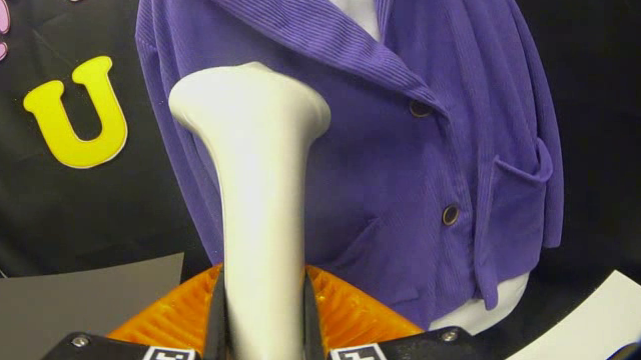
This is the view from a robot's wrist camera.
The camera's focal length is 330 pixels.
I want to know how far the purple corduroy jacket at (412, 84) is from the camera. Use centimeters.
23.9cm or so.
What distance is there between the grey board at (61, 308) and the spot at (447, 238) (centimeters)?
Estimated: 48.9cm.
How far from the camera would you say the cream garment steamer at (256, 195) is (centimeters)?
Estimated at 12.6cm.
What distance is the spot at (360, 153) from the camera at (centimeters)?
It's about 28.2cm away.
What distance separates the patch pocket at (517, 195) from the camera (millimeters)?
About 305mm.
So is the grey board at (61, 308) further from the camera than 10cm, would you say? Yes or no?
yes
